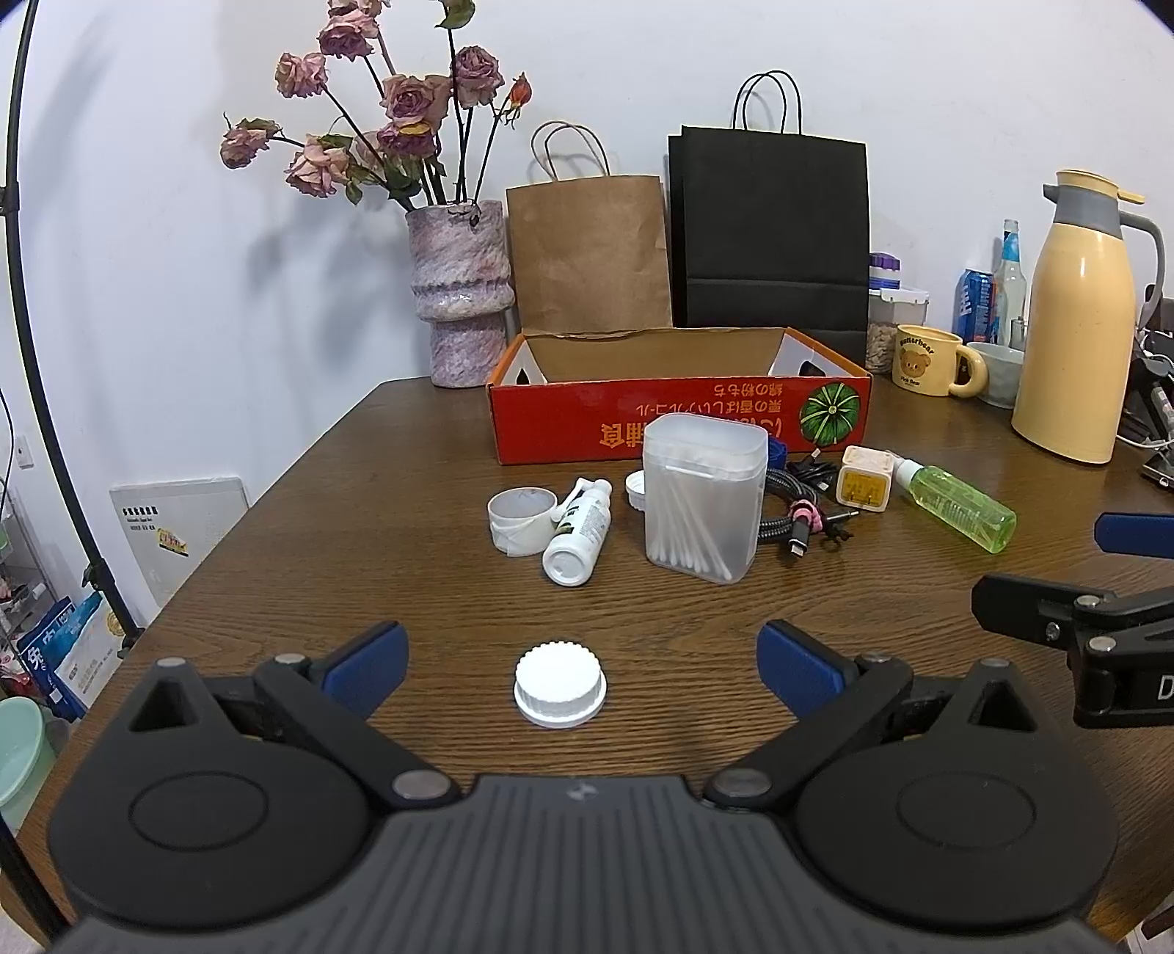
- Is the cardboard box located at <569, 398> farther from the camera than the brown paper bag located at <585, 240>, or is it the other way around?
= brown paper bag
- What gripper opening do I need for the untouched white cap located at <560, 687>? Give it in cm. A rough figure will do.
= 4
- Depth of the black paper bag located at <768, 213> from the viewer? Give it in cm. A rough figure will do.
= 60
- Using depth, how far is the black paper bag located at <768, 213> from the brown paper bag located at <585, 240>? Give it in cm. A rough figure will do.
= 24
